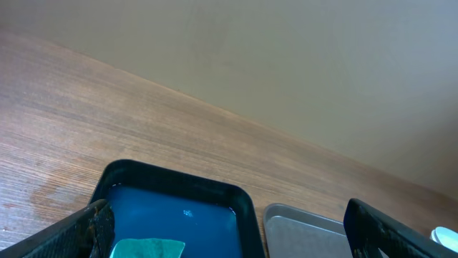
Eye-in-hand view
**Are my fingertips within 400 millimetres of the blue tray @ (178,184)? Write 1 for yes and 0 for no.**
1

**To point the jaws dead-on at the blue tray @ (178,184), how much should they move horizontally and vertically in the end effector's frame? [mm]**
Left: 67 millimetres and down: 128 millimetres

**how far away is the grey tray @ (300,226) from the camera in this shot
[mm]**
Approx. 373 millimetres

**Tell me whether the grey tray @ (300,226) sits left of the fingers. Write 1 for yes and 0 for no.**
0

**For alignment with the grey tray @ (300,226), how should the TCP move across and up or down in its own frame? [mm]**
Right: 115 millimetres and down: 233 millimetres

